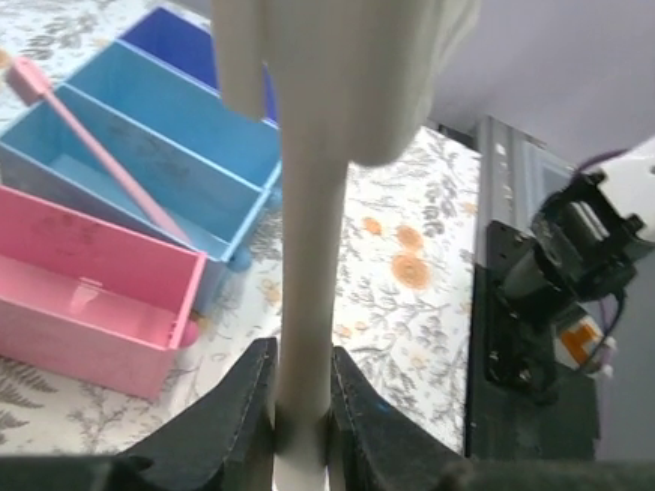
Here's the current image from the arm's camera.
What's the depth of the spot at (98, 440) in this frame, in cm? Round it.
34 cm

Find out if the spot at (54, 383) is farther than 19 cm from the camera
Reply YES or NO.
YES

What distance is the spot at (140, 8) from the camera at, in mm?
631 mm

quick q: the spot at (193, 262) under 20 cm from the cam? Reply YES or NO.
NO

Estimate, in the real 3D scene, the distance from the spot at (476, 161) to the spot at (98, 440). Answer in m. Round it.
0.52 m

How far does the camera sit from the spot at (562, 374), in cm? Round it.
54 cm

